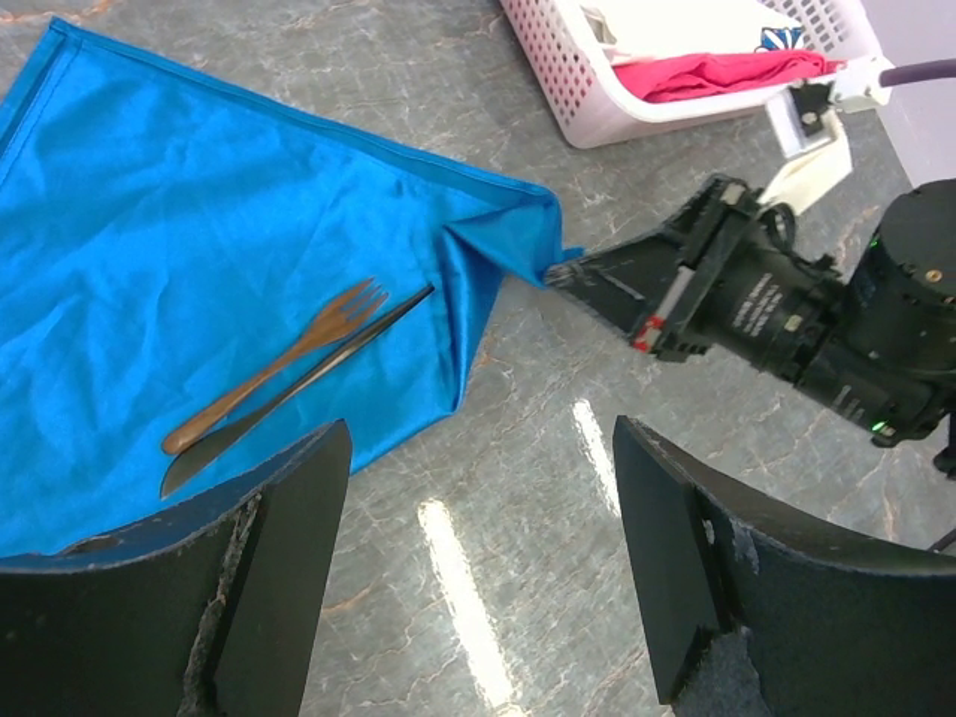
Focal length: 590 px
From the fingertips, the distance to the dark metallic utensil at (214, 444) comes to 248 mm.
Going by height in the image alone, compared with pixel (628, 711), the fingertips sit higher.
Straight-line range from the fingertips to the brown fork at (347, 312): 261 mm.
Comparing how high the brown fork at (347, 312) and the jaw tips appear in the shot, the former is higher.
